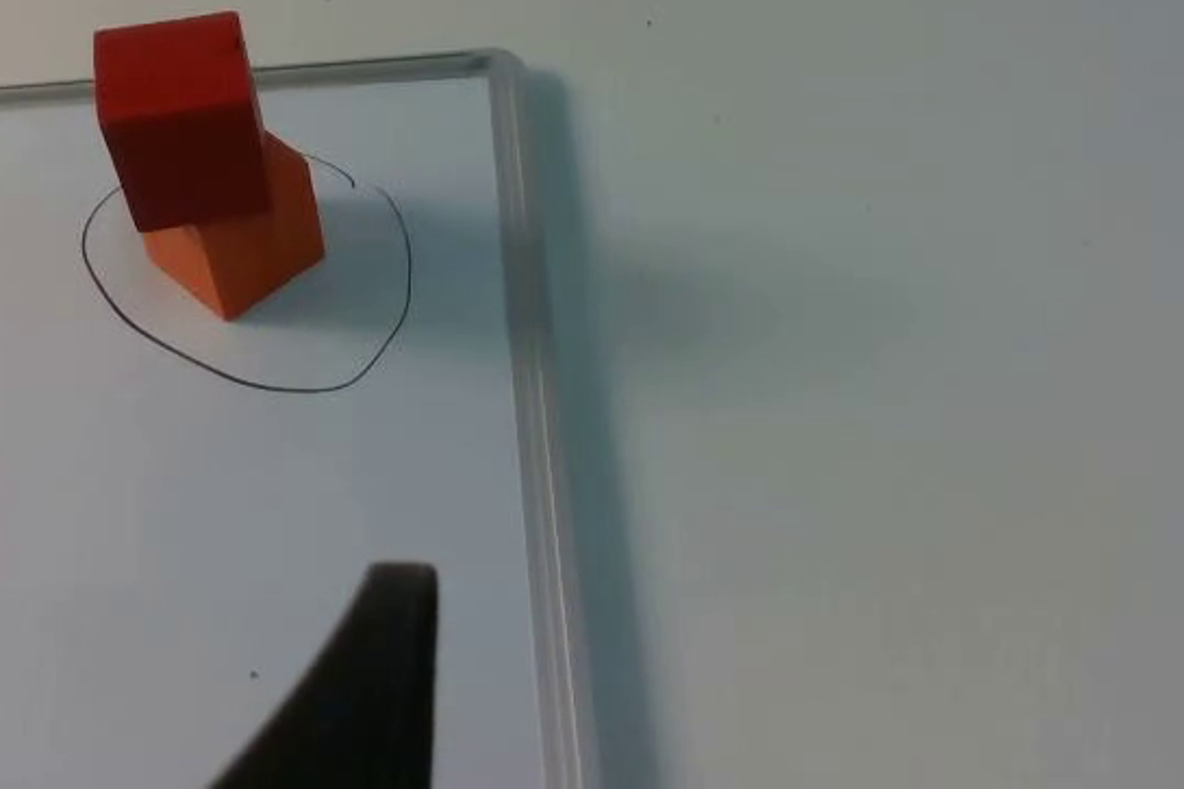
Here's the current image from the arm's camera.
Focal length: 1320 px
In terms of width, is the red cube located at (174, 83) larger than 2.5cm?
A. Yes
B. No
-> A
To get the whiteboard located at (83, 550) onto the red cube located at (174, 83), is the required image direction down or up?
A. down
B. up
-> B
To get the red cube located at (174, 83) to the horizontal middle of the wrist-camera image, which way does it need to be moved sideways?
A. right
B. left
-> A
